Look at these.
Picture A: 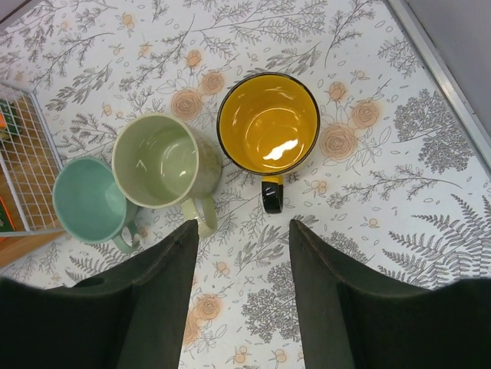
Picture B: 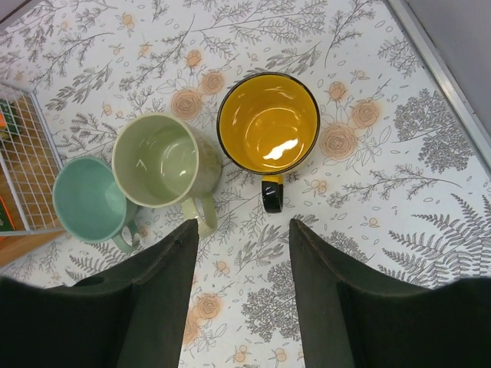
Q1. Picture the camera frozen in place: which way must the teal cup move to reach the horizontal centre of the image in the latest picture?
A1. Right.

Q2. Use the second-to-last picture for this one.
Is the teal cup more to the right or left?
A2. Left.

